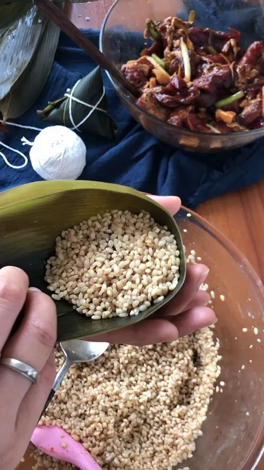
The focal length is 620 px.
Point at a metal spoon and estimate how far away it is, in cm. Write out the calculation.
Pixel: (73, 357)
Edges: (39, 418), (91, 341)
Span in pixels = √((91 - 39)² + (418 - 341)²) = 93 px
Actual span ≈ 7.1 cm
Distance = focal length × actual span / span in pixels = 620 × 7.1 / 93 = 47.3 cm
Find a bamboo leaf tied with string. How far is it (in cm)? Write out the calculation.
Pixel: (83, 108)
Edges: (37, 111), (105, 108)
Span in pixels = √((105 - 37)² + (111 - 108)²) = 68 px
Actual span ≈ 6.4 cm
Distance = focal length × actual span / span in pixels = 620 × 6.4 / 68 = 58.4 cm
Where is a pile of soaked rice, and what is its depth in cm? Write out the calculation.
Pixel: (114, 265)
Edges: (45, 278), (179, 254)
Span in pixels = √((179 - 45)² + (278 - 254)²) = 136 px
Actual span ≈ 9.4 cm
Distance = focal length × actual span / span in pixels = 620 × 9.4 / 136 = 42.9 cm
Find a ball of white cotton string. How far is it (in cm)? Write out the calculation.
Pixel: (58, 153)
Edges: (24, 139), (84, 165)
Span in pixels = √((84 - 24)² + (165 - 139)²) = 65 px
Actual span ≈ 5.8 cm
Distance = focal length × actual span / span in pixels = 620 × 5.8 / 65 = 55.3 cm
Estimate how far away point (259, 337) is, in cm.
49.7
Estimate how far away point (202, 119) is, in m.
0.54
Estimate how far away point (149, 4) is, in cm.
61.0
